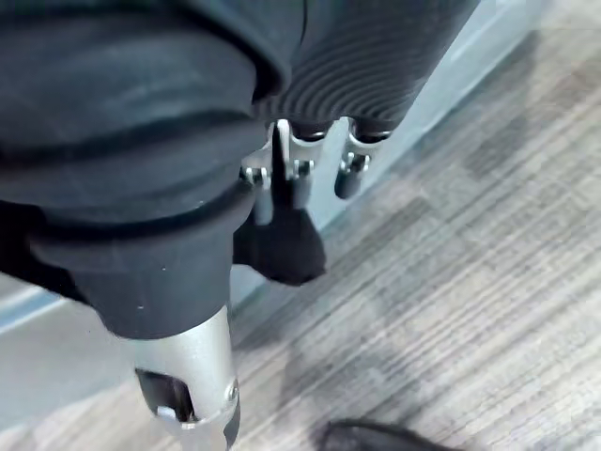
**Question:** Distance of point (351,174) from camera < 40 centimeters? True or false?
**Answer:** True

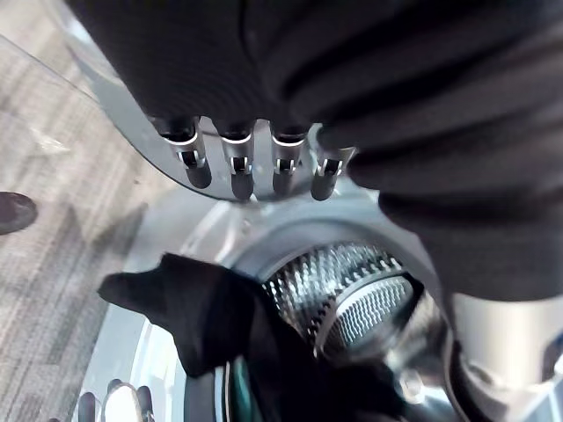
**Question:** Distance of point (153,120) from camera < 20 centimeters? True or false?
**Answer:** True

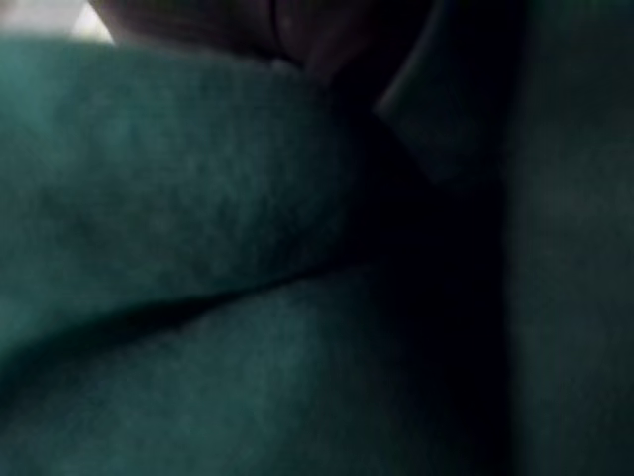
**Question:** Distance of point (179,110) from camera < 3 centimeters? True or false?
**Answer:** False

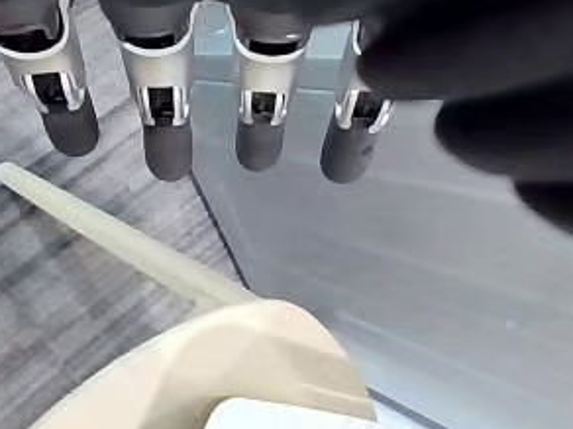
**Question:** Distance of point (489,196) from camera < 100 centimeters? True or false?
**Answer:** True

